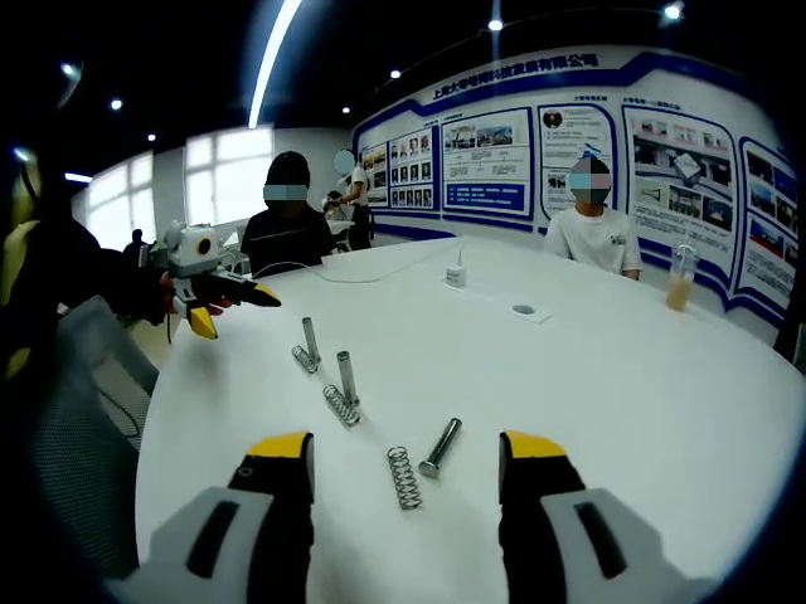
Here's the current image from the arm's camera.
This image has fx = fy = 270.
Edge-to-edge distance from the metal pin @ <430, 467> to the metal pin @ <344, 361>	9cm
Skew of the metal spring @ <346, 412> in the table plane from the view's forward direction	44°
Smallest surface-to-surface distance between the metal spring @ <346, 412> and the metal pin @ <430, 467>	7cm
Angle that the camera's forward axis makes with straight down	68°
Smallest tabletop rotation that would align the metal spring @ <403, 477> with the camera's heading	12°
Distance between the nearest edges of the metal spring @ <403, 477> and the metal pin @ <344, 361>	7cm
